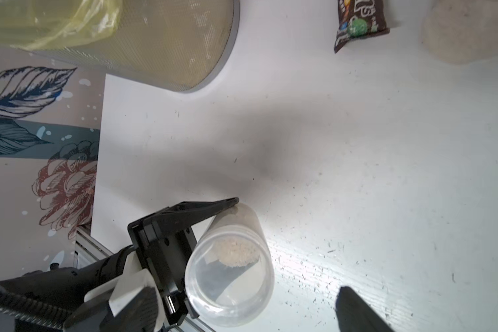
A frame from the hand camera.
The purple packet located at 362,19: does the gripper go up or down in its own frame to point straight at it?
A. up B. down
A
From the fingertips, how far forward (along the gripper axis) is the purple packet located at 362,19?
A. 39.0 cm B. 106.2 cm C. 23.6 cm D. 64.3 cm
C
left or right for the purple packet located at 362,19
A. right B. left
A
